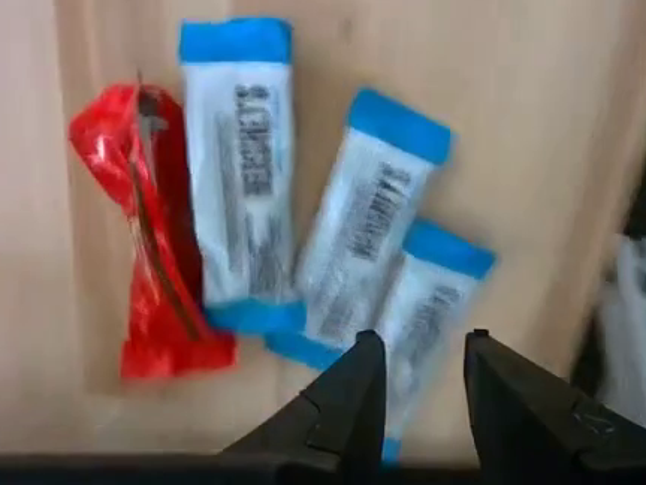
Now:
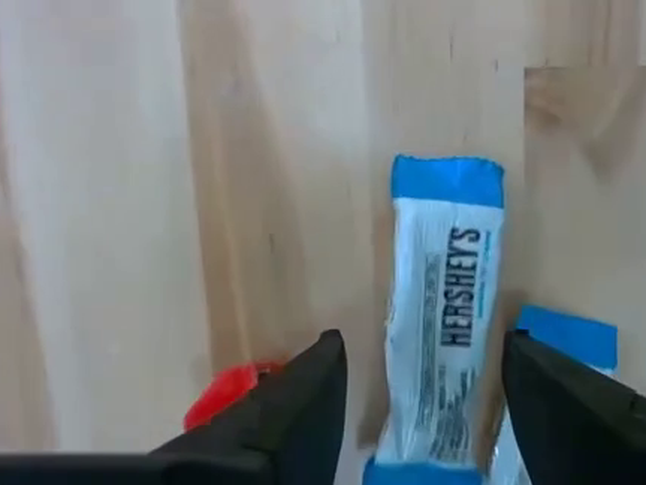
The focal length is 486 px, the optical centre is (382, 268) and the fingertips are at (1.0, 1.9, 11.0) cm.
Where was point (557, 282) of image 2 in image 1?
[398, 74]
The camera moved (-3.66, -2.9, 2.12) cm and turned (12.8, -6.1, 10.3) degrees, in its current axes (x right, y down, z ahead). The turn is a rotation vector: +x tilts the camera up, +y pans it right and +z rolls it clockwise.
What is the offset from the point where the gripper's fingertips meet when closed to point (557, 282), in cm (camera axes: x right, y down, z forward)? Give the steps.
Same point in image 1: (398, 74)
Lens distortion: small
Without the rotation = (398, 74) rotated by (-12.8, 6.1, -10.3) degrees = (424, 186)
Parallax in x = 424 - 557 = -133 px
Pixels from centre = 424 - 382 = 42 px
Depth = (focal length * move right - pixels from centre * move ahead) / parallax = (486 * (-3.66) - 42 * 2.12) / (-133) = (-1778.76 - 89.04) / (-133) = -1867.8 / (-133) = 14.0 cm
Right of the camera = (x - centre x) * depth / focal length = (557 - 382) * 14.0 / 486 = 5.0 cm
Down from the camera = (y - centre y) * depth / focal length = (282 - 268) * 14.0 / 486 = 0.4 cm
Offset = (right, down, depth) - fingertips = (5.0, 0.4, 14.0) - (1.0, 1.9, 11.0) = (4.0, -1.5, 3.0) cm
If I closed now, would that point be between the fingertips? no
